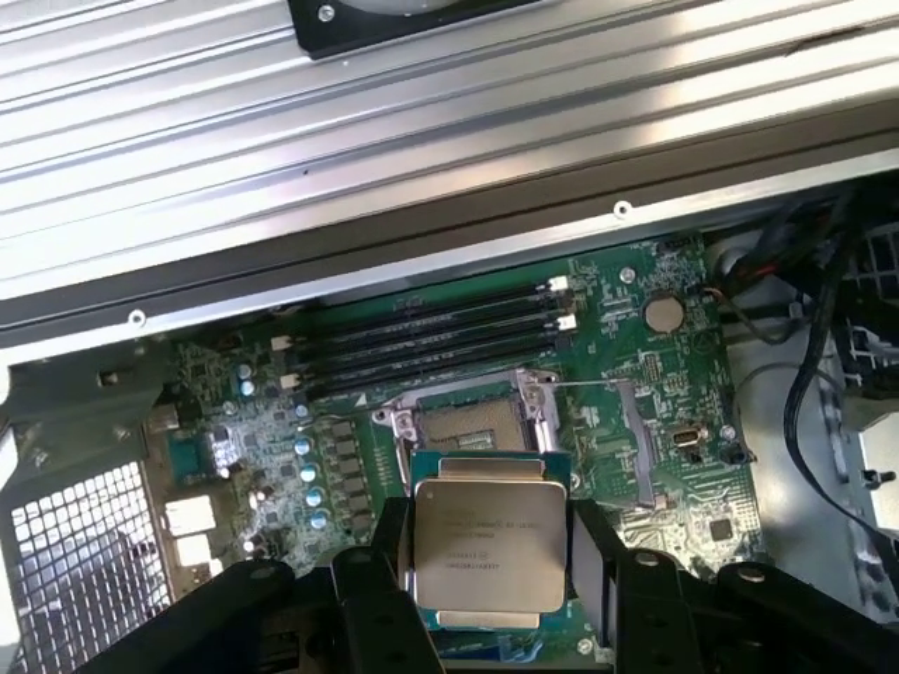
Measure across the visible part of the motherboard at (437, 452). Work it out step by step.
Real size ~ 28.2 cm
Edge pixels: (232, 490), (731, 399)
Size in the image = sqrt((731 - 232)**2 + (490 - 399)**2) = 507 px
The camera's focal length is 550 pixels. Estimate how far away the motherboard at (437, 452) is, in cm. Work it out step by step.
Distance from the camera = focal length * real size / size in the image = 550 * 28.2 / 507 = 30.6 cm
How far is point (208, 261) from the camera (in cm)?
15.3
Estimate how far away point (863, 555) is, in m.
0.306
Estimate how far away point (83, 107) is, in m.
0.337
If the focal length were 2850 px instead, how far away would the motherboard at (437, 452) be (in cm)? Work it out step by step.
Distance from the camera = focal length * real size / size in the image = 2850 * 28.2 / 507 = 158.5 cm
